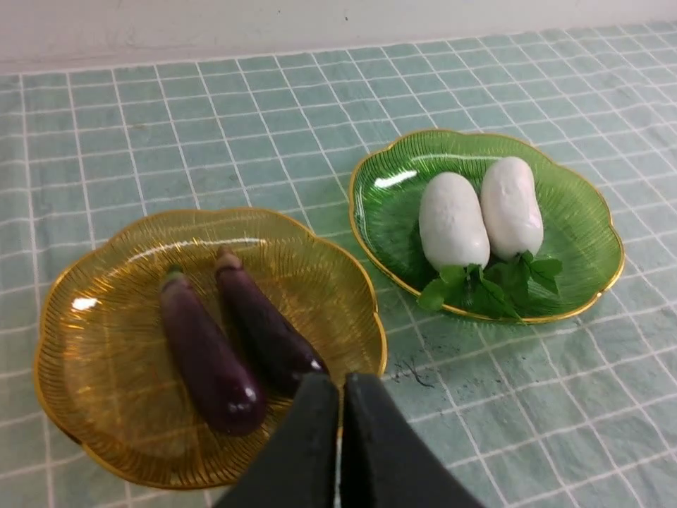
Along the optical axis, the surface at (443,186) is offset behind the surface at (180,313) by 4.4 in.
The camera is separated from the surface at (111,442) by 16.5 in.
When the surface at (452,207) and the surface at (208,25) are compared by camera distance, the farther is the surface at (208,25).
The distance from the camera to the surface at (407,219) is 24.2 in.
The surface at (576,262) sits 23.1 in from the camera.
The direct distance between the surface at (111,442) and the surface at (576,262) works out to 16.6 in.
